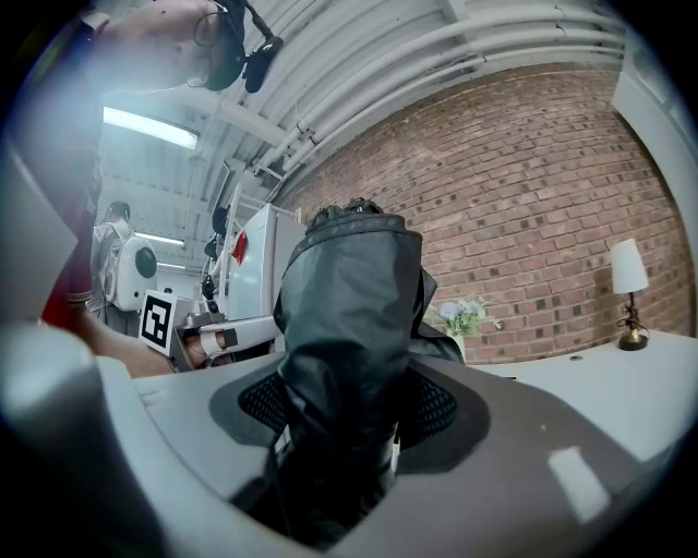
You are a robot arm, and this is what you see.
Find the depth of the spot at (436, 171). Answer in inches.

About 31.4 in

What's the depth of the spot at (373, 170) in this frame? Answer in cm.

About 110.0 cm

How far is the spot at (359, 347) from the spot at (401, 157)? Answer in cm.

About 127.1 cm

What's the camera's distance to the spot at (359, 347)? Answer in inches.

About 2.8 in

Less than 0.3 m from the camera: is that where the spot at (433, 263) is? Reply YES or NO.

NO

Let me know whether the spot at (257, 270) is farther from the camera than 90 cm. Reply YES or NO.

NO

